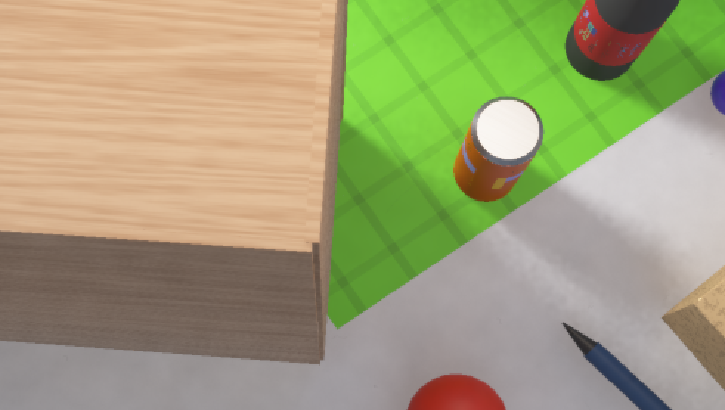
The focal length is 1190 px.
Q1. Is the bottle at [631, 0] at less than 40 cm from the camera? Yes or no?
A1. No.

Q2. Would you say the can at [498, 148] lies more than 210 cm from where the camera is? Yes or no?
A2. No.

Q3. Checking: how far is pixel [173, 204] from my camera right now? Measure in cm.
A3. 43.9 cm.

